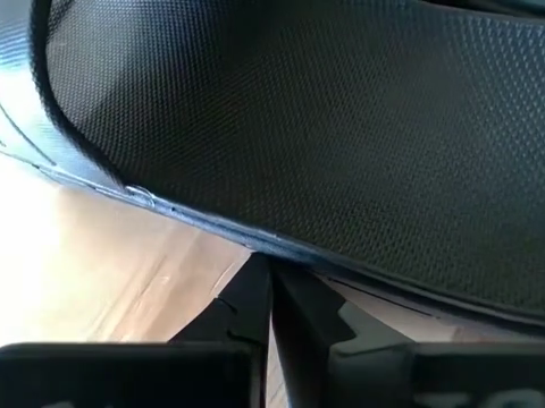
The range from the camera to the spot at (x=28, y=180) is 13.8 cm.
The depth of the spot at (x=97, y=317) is 11.3 cm.
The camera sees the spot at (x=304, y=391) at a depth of 7.3 cm.
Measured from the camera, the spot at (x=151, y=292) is 11.4 cm away.
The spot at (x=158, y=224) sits 12.5 cm from the camera.
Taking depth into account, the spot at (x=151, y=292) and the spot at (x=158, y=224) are 2.4 cm apart.
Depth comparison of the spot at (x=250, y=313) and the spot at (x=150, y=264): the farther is the spot at (x=150, y=264).
